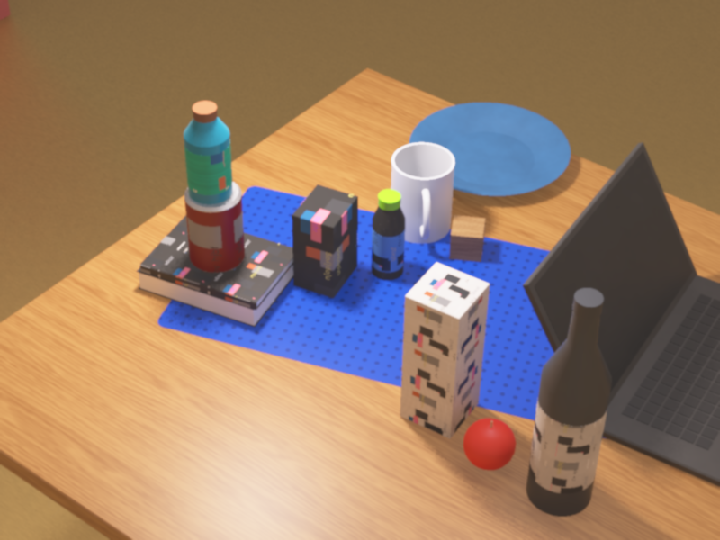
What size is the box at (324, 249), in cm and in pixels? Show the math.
Actual span ≈ 14.5 cm
Edge pixels: (324, 186), (324, 294)
Span in pixels = 294 − 186 = 108 px
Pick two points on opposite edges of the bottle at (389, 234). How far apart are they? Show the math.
Actual span ≈ 4.3 cm
Edge pixels: (371, 234), (404, 235)
Span in pixels = √((404 − 371)² + (235 − 234)²) = 33 px
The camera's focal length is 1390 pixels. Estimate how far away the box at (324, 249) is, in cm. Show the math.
Depth = focal length × actual span ÷ span in pixels = 1390 × 14.5 ÷ 108 = 186.6 cm
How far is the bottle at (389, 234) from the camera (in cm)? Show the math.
Depth = focal length × actual span ÷ span in pixels = 1390 × 4.3 ÷ 33 = 181.1 cm
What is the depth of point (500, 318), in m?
1.852
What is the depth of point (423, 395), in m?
1.665
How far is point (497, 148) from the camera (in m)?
2.142
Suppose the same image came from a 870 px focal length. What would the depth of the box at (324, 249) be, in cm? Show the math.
Depth = focal length × actual span ÷ span in pixels = 870 × 14.5 ÷ 108 = 116.8 cm
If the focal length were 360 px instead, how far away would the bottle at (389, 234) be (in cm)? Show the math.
Depth = focal length × actual span ÷ span in pixels = 360 × 4.3 ÷ 33 = 46.9 cm
